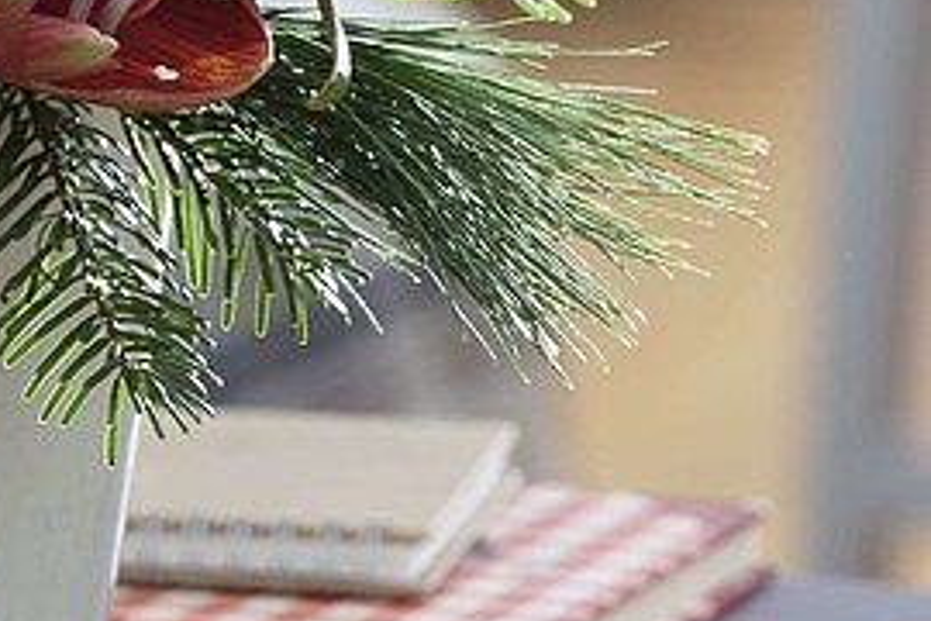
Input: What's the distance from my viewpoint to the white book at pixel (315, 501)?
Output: Roughly 76.9 in.
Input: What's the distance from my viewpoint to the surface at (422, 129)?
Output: Roughly 64.2 in.
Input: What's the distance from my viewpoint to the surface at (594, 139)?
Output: Roughly 64.4 in.
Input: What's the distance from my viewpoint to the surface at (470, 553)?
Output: Roughly 76.6 in.
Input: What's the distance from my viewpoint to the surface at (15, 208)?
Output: Roughly 63.0 in.
